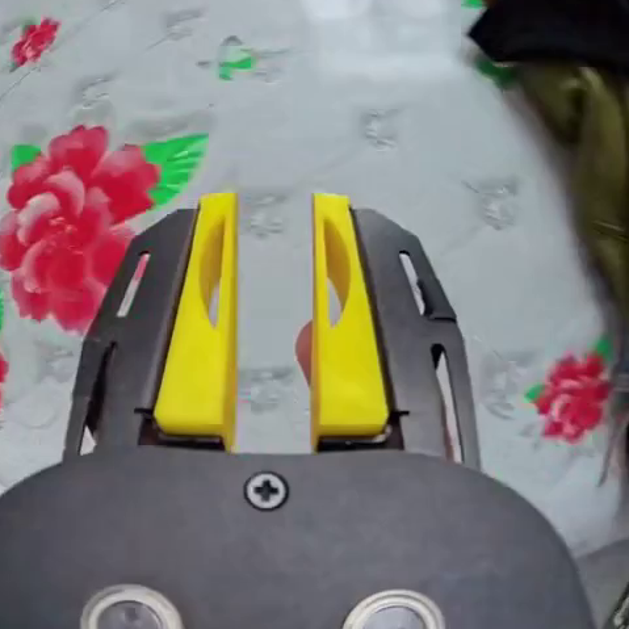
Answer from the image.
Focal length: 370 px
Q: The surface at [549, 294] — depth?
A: Approx. 31.7 cm
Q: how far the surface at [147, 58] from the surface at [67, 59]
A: Approx. 13.3 cm
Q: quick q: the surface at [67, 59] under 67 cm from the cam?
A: Yes
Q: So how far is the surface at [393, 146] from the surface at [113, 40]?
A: Approx. 36.3 cm
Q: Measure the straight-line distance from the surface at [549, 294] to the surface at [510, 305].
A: Approx. 4.4 cm
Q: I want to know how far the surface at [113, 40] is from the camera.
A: Approx. 31.6 cm
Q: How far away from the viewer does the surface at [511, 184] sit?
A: Approx. 31.1 cm
